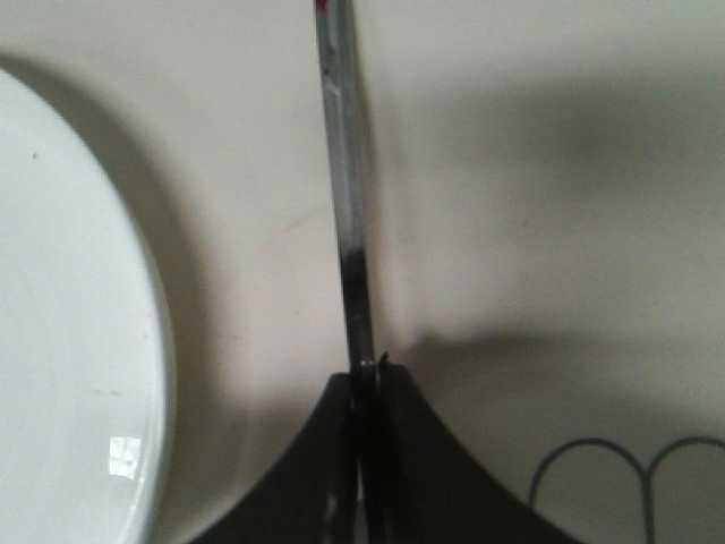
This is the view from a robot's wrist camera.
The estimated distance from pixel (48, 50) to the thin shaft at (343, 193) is 4 inches.
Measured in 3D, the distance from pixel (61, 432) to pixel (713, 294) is 6 inches.
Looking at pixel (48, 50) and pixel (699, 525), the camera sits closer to pixel (699, 525).
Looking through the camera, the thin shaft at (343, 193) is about 5 inches away.
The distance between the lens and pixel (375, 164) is 5 inches.
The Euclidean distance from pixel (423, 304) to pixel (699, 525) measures 3 inches.
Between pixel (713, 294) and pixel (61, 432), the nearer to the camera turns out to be pixel (713, 294).
